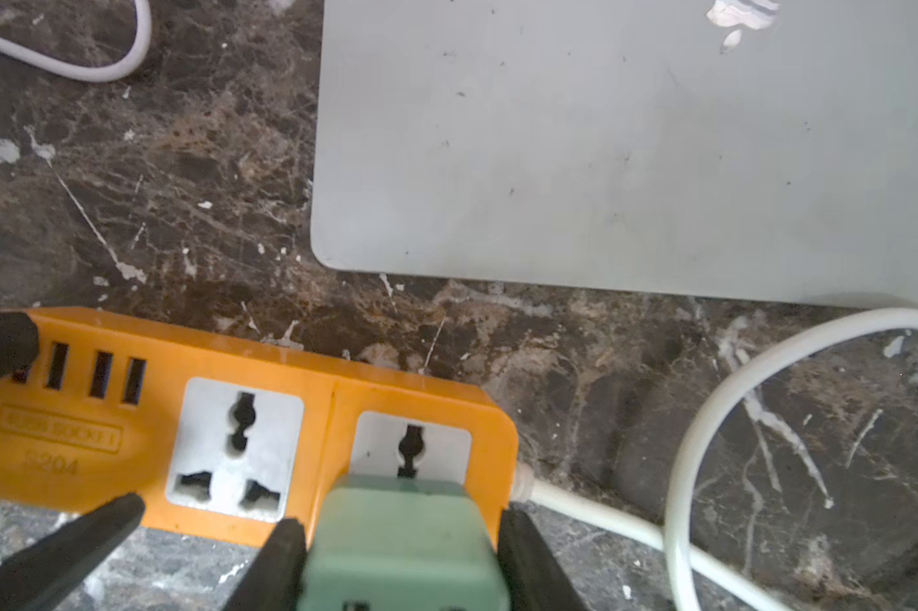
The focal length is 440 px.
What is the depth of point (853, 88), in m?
0.167
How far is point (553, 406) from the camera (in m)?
0.170
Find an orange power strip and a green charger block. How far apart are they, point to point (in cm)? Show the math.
Orange power strip: pixel (218, 425), depth ≈ 12.4 cm
Green charger block: pixel (402, 610), depth ≈ 8.0 cm
Difference in the image plane ≈ 5.5 cm
Depth difference = 12.4 − 8.0 = 4.4 cm
Distance = √(difference in the image plane² + depth difference²) = √(5.5² + 4.4²) = 7.0 cm
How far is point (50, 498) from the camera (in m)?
0.121
